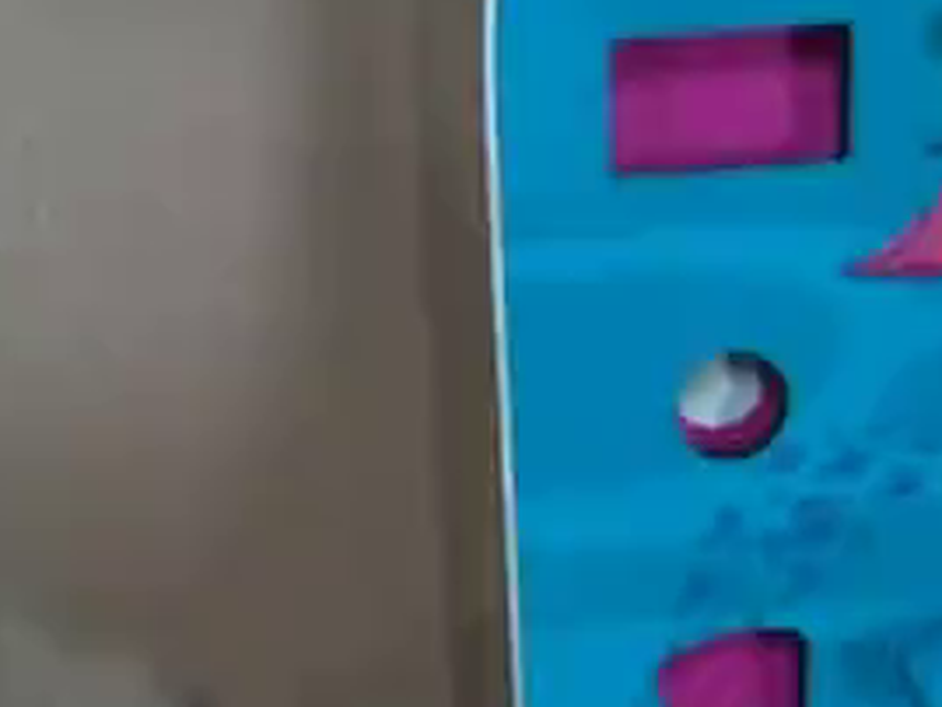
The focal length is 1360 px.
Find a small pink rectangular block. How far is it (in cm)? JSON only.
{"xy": [702, 99], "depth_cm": 14.3}
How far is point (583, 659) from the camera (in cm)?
15.5
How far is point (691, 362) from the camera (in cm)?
14.7
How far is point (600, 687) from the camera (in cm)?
15.5
